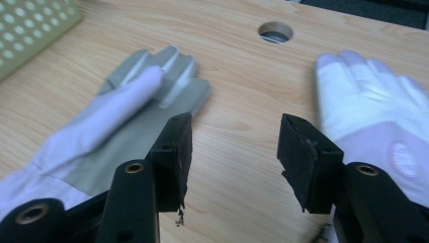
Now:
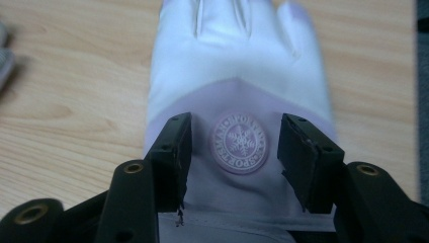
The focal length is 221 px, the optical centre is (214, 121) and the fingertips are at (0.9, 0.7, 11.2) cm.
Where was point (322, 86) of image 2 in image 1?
out of view
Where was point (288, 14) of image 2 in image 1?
[408, 85]
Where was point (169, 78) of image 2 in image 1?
[344, 115]
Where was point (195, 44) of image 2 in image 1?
[361, 97]
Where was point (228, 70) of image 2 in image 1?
[388, 116]
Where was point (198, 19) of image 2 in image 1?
[356, 81]
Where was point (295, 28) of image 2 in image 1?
[417, 95]
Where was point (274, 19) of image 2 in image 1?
[401, 87]
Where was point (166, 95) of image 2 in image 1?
[345, 126]
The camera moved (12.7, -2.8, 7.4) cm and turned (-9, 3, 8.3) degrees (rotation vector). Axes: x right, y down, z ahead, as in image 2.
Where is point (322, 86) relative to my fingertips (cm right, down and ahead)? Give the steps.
Match in image 1: out of view, so can't triangulate
Depth ≈ 10.9 cm
Right of the camera = (x - centre x) * depth / focal length = (322 - 214) * 10.9 / 221 = 5.3 cm
Down from the camera = (y - centre y) * depth / focal length = (86 - 121) * 10.9 / 221 = -1.7 cm
Offset = (right, down, depth) - fingertips = (5.3, -1.7, 10.9) - (0.9, 0.7, 11.2) = (4.4, -2.4, -0.3) cm
Between the fingers? no
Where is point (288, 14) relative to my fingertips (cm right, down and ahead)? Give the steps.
Match in image 1: (408, 85)
Lens distortion: small
Corrected for the turn = (408, 85) rotated by (9, -3, -8.3) degrees = (387, 23)
Parallax in x = 387 - 288 = 99 px
Pixels from centre = 387 - 214 = 173 px
Depth = (focal length * move right - pixels from centre * move ahead) / parallax = (221 * 12.7 - 173 * 7.4) / 99 = (2806.7 - 1280.2) / 99 = 1526.5 / 99 = 15.4 cm
Right of the camera = (x - centre x) * depth / focal length = (288 - 214) * 15.4 / 221 = 5.2 cm
Down from the camera = (y - centre y) * depth / focal length = (14 - 121) * 15.4 / 221 = -7.5 cm
Offset = (right, down, depth) - fingertips = (5.2, -7.5, 15.4) - (0.9, 0.7, 11.2) = (4.3, -8.2, 4.2) cm
Between the fingers? no
